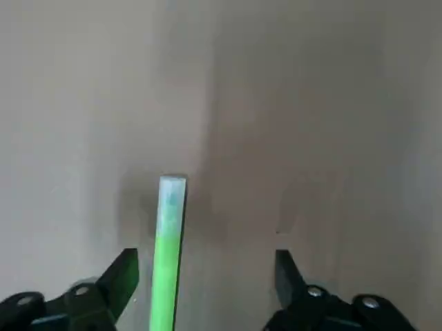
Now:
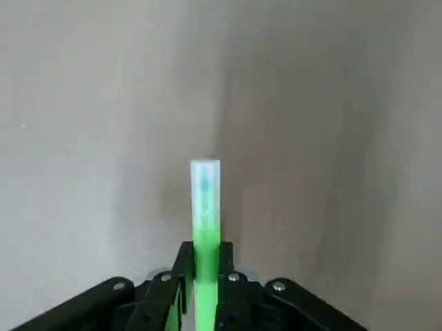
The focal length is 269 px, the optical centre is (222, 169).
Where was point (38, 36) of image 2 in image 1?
out of view
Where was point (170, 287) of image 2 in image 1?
on the gripper
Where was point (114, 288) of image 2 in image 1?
on the gripper
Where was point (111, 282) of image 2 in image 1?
on the gripper
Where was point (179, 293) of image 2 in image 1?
on the gripper
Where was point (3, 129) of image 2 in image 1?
out of view
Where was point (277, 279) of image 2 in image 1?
on the gripper
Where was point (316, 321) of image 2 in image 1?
on the gripper
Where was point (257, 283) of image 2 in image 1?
on the gripper
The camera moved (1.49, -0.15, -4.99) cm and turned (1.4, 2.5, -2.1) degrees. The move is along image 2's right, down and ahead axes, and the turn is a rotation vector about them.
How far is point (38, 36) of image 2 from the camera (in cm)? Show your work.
Match in image 1: out of view, so can't triangulate
Estimated depth: about 19.0 cm
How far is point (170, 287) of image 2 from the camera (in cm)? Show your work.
Match in image 1: it moves with the camera, so can't triangulate
Estimated depth: about 10.2 cm
